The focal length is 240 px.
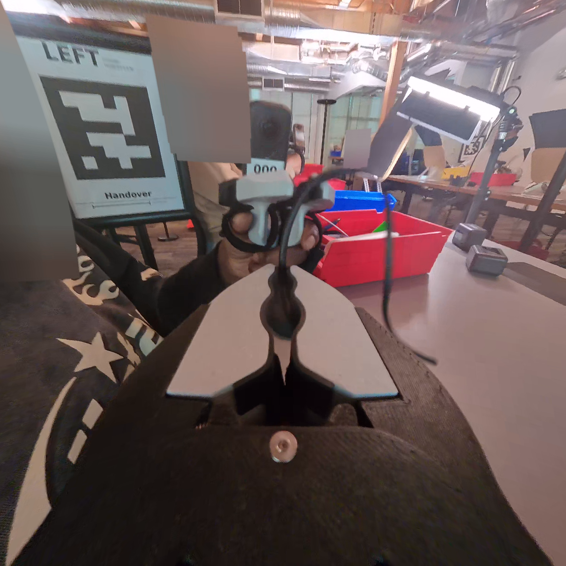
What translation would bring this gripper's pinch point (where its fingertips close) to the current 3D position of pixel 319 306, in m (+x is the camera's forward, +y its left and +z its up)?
(-0.049, -0.015, -0.018)

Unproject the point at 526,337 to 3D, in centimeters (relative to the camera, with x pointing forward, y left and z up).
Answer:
(36.1, -36.9, -8.3)

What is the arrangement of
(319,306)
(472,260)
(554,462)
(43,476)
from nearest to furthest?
1. (319,306)
2. (43,476)
3. (554,462)
4. (472,260)

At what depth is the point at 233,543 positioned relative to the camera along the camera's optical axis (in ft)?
0.125

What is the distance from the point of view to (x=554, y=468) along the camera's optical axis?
0.689 feet

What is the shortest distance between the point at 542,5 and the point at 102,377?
5882 millimetres

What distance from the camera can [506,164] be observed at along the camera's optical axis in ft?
8.213

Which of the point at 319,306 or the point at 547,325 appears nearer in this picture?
the point at 319,306

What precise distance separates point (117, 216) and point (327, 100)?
18.624 feet

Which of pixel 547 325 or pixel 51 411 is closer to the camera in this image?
pixel 51 411

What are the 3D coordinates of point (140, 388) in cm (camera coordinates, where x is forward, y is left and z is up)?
(6.5, 3.9, -2.9)

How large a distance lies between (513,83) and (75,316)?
6.730m

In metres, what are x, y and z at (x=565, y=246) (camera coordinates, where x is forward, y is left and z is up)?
(2.108, -2.506, 0.326)

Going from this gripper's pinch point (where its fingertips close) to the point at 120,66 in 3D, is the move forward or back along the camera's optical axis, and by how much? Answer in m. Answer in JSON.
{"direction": "forward", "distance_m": 0.264}

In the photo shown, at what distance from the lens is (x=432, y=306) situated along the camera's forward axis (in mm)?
430

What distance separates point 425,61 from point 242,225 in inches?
240.13

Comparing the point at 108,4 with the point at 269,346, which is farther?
the point at 108,4

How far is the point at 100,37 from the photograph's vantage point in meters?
0.385

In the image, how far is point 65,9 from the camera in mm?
3115

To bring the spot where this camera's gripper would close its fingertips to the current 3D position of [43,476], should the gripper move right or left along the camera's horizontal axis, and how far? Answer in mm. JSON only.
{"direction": "left", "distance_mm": 149}

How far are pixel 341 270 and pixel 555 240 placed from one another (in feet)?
10.398

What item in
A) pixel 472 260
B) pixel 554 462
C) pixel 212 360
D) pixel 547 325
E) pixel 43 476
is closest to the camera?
pixel 212 360

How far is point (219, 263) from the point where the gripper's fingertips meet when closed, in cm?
18.6

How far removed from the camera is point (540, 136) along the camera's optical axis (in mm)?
1523

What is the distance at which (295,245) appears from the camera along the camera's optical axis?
0.184 meters

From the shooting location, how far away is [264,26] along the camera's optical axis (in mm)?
3490

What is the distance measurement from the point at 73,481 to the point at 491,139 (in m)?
3.545
